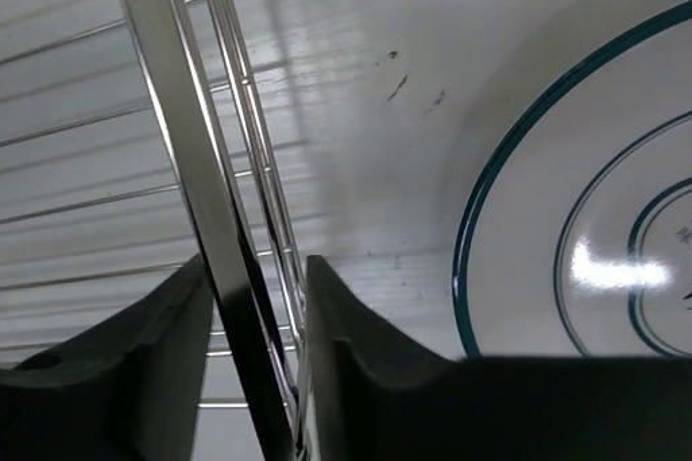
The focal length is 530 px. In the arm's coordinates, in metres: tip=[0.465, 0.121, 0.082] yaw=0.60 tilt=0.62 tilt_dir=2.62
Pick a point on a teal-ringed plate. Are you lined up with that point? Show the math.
Teal-ringed plate: at (591, 243)
Where the gripper would land, going straight down: (312, 199)
Gap right in the picture ≈ 0.098 m
Gap up in the picture ≈ -0.006 m
Picture right, in the arm's axes = (cos(yaw), sin(yaw)) = (cos(0.60), sin(0.60)) = (0.825, 0.565)
Picture up, in the arm's axes = (-sin(yaw), cos(yaw)) = (-0.565, 0.825)
Move = gap right * picture right + gap up * picture up = 0.098 * (0.825, 0.565) + (-0.006) * (-0.565, 0.825) = (0.084, 0.050) m
Target = tip + move = (0.465, 0.121) + (0.084, 0.050) = (0.549, 0.171) m
Distance to move = sqrt(0.084^2 + 0.050^2) = 0.098 m
Lined up (within 0.02 m)? 0.098 >= 0.02, so no
